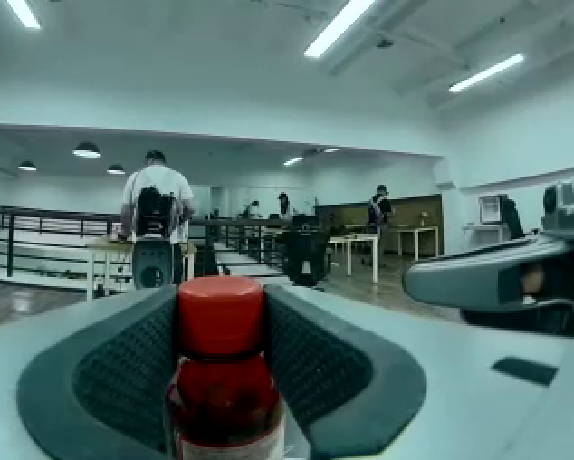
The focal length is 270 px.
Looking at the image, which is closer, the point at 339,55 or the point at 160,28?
the point at 160,28

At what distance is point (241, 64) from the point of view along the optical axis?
3370 millimetres

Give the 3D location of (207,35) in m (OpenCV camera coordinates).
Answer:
(-0.998, -2.671, 3.007)

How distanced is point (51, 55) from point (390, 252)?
7689mm

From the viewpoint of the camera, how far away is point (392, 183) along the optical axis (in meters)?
6.441

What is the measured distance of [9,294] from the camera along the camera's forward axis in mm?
2116

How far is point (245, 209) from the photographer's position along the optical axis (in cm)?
547.2

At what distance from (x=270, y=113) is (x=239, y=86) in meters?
0.588

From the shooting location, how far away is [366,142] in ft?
14.202

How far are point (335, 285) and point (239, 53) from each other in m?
3.726

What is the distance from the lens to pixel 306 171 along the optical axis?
581.7 centimetres

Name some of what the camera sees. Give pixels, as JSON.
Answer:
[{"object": "small bottle", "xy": [227, 413]}]

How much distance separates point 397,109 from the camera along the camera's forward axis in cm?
464.8

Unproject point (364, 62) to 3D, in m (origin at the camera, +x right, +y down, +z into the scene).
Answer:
(1.380, -2.572, 3.893)

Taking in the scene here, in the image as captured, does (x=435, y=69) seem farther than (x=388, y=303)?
Yes

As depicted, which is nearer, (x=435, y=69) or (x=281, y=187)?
(x=435, y=69)

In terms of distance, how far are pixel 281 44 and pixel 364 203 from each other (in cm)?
394.7

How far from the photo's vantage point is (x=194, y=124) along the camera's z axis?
3.155 meters
